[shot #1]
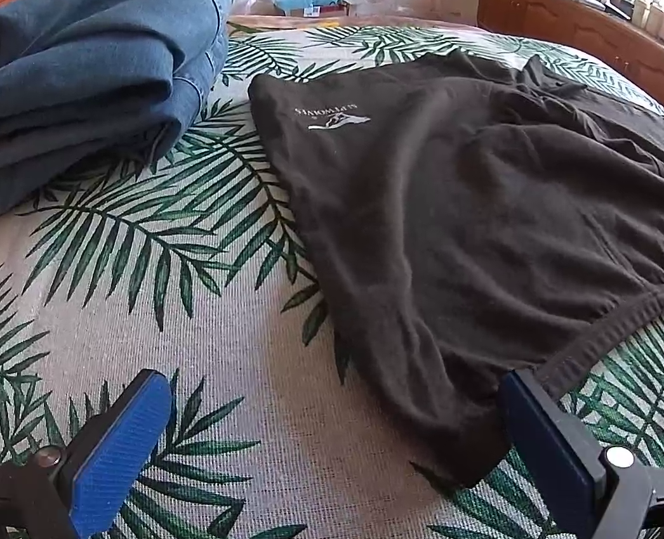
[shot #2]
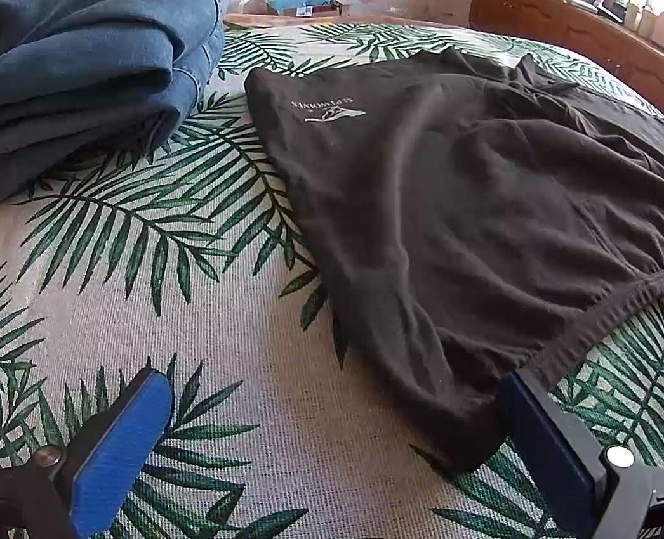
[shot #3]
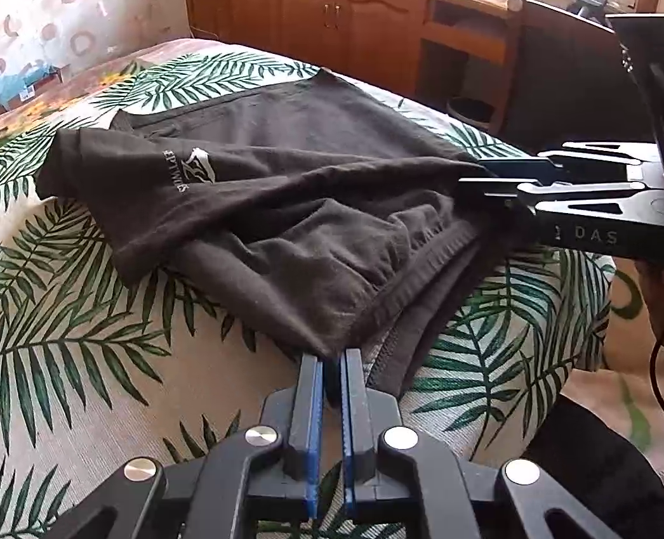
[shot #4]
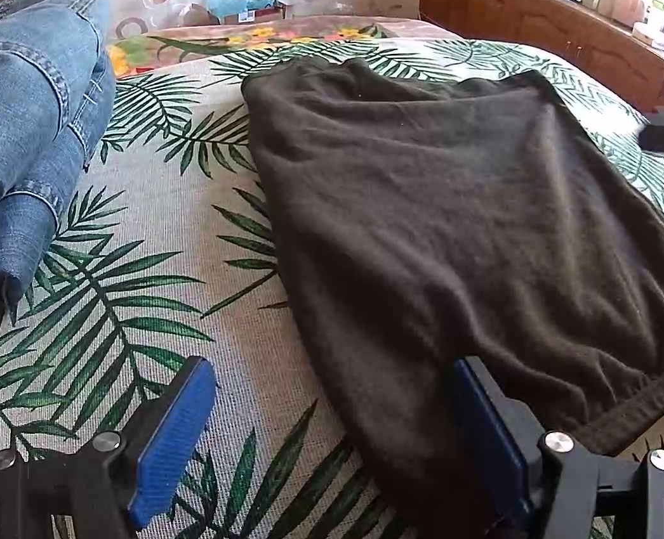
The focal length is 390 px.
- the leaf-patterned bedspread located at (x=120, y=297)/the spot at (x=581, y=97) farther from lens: the spot at (x=581, y=97)
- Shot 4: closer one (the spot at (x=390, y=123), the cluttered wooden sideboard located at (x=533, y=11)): the spot at (x=390, y=123)
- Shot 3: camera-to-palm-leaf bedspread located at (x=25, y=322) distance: 17 centimeters
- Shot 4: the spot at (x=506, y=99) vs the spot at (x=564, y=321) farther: the spot at (x=506, y=99)
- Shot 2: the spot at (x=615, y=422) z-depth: 11 centimeters
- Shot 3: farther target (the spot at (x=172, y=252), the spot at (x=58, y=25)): the spot at (x=58, y=25)
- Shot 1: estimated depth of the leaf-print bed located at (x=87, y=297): 14 centimeters
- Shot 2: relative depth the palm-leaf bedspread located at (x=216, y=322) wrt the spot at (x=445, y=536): 4 centimeters
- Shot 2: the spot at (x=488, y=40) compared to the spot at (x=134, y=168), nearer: the spot at (x=134, y=168)
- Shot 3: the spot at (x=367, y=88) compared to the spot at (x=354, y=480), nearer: the spot at (x=354, y=480)
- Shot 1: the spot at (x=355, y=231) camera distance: 15 centimeters
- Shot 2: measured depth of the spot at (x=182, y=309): 13 centimeters
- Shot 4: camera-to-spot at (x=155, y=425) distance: 8 centimeters
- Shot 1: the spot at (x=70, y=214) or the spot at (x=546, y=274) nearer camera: the spot at (x=546, y=274)
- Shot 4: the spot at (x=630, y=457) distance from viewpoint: 10 centimeters
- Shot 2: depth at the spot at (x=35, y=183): 18 centimeters
